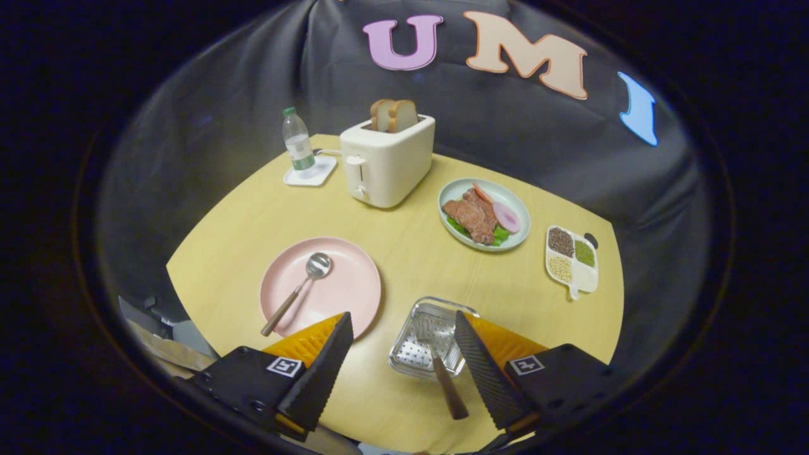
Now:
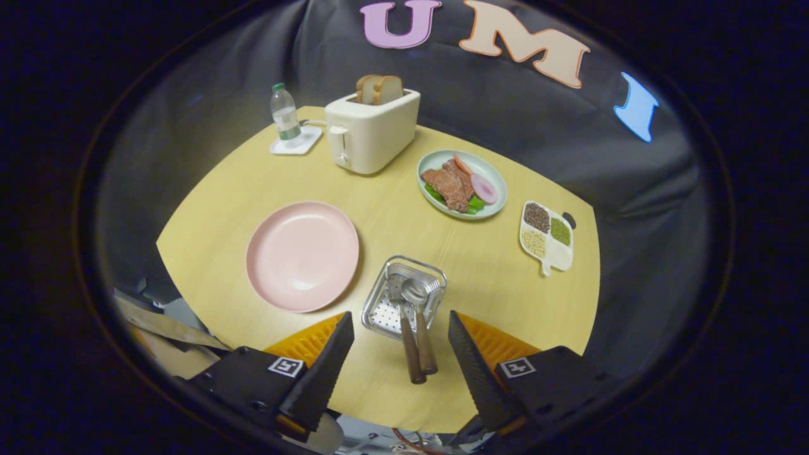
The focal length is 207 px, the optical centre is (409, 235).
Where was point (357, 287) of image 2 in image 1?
[380, 323]
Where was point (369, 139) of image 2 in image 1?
[387, 170]
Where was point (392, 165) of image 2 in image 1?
[412, 197]
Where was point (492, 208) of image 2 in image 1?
[516, 238]
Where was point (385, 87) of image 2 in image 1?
[399, 113]
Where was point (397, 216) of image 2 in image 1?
[420, 250]
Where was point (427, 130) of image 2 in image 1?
[443, 158]
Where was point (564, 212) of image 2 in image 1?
[585, 233]
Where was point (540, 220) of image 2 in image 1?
[564, 244]
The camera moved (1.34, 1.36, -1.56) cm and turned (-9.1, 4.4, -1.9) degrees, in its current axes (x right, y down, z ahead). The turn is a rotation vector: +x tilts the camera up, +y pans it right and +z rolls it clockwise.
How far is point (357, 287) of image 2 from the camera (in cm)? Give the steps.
Same point in image 1: (380, 323)
Lens distortion: too large to triangulate
Depth by eye ≈ 31.7 cm
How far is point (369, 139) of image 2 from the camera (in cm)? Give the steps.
Same point in image 1: (387, 170)
Lens distortion: too large to triangulate
Depth by eye ≈ 33.0 cm
